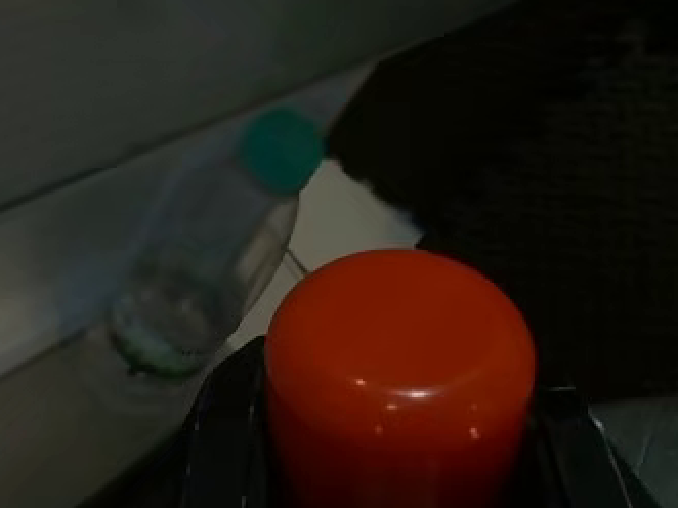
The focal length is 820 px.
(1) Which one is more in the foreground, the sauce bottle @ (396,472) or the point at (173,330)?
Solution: The sauce bottle @ (396,472).
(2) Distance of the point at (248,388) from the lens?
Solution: 8.3 centimetres.
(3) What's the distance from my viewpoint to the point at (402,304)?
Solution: It's 8.1 centimetres away.
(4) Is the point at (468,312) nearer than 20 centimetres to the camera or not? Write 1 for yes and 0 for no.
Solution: 1
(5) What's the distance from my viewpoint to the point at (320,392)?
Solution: It's roughly 7.4 centimetres from the lens.
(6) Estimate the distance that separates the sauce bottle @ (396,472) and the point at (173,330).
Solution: Around 34.4 centimetres, point to point.
